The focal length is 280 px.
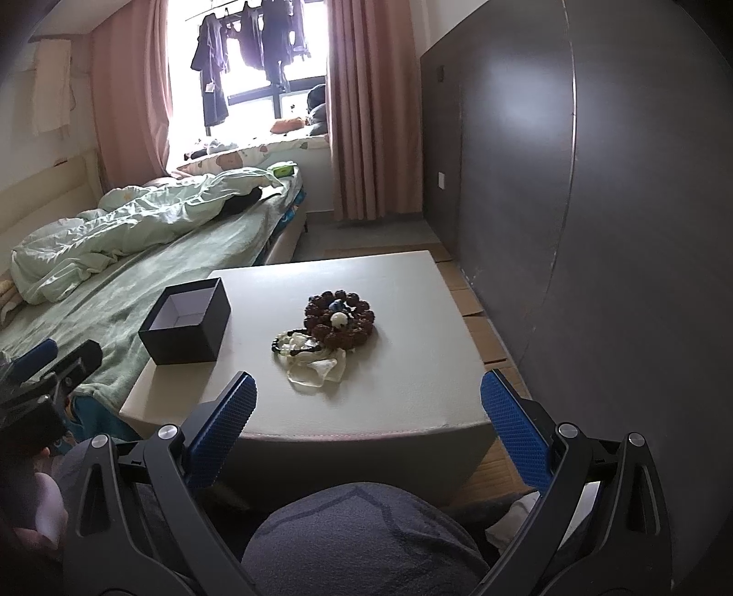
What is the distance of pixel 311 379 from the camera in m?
0.29

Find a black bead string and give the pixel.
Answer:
(293, 344)

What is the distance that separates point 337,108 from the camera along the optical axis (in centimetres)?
146.2

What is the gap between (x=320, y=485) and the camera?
0.877 feet

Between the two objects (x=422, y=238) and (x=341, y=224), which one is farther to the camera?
(x=341, y=224)

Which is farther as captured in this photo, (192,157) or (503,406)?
(192,157)

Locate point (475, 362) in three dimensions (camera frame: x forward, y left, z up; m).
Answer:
(0.287, -0.118, -0.075)

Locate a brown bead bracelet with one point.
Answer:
(340, 319)

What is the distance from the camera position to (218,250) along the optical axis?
64.0 centimetres

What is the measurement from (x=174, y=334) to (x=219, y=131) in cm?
297.4

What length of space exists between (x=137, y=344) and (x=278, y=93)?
2827 mm

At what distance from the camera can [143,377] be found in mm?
282

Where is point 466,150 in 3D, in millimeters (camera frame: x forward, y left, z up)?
(1063, -429, 626)

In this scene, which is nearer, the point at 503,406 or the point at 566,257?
the point at 503,406

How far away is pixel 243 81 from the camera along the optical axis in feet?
6.71

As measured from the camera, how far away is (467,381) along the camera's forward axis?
0.874ft

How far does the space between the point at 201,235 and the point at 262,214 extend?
0.864 ft

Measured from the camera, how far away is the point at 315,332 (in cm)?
32.7

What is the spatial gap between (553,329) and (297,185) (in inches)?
58.76
